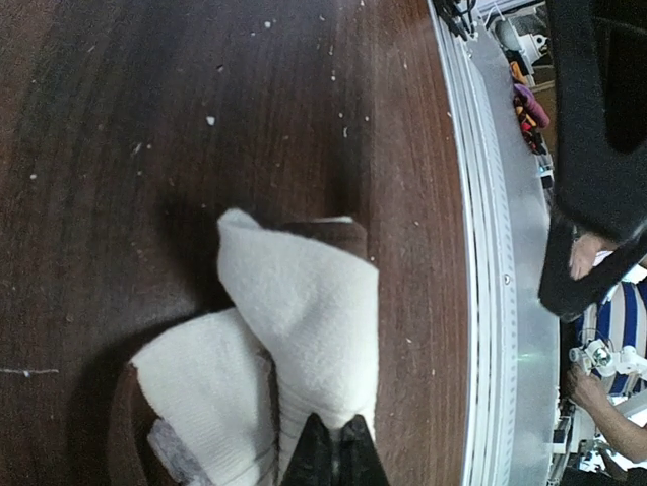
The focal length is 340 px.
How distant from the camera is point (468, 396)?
20.9 cm

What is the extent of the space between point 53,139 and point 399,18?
26.3 cm

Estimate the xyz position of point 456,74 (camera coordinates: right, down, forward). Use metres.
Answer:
(0.135, -0.174, 0.305)

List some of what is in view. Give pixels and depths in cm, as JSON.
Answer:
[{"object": "socks", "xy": [303, 314], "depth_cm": 8.3}, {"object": "dark brown table", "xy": [150, 101], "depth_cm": 8.7}]

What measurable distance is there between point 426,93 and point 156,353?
24.2 cm

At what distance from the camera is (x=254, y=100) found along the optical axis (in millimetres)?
116

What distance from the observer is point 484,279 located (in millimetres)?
255

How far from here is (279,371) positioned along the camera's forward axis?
3.40 inches

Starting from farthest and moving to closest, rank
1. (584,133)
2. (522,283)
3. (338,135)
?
(522,283) → (338,135) → (584,133)

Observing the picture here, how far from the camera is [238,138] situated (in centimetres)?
10.9

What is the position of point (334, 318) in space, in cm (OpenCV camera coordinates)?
(0.3, 1.8, 8.2)

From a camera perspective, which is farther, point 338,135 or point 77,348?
point 338,135

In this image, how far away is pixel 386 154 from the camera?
174mm

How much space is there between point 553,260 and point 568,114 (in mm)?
79

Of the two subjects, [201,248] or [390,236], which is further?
[390,236]

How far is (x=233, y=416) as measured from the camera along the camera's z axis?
0.084m

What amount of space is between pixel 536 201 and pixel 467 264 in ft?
1.372

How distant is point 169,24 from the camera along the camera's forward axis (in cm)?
9.3
